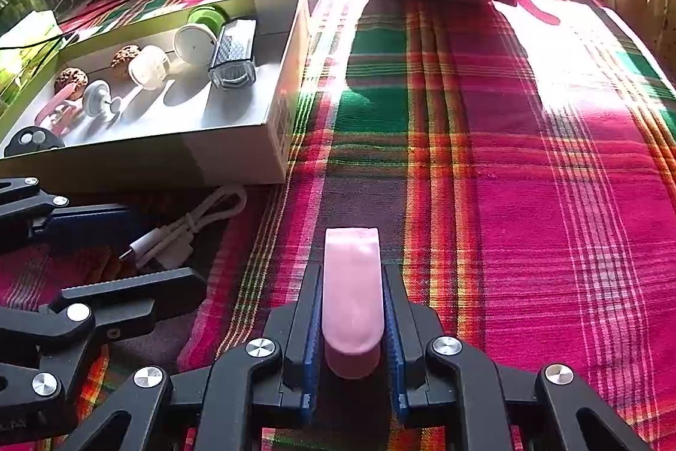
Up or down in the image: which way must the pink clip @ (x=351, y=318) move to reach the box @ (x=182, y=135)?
up
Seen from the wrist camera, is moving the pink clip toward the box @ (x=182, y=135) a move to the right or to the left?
left
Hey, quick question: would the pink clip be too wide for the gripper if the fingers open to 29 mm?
No.
